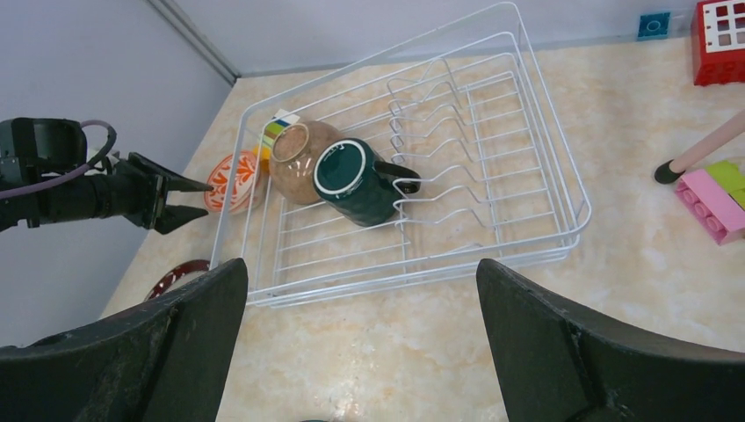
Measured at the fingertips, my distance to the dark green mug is 0.28 metres.
